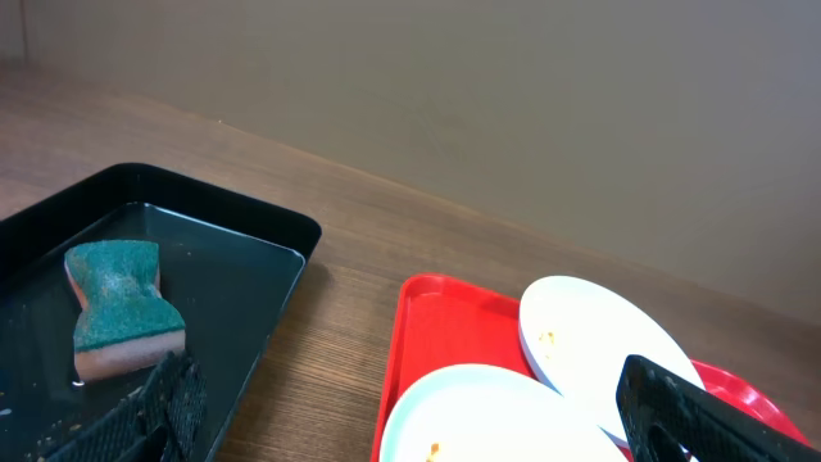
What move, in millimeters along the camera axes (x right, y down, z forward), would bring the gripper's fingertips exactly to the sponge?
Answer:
(-161, 22, 142)
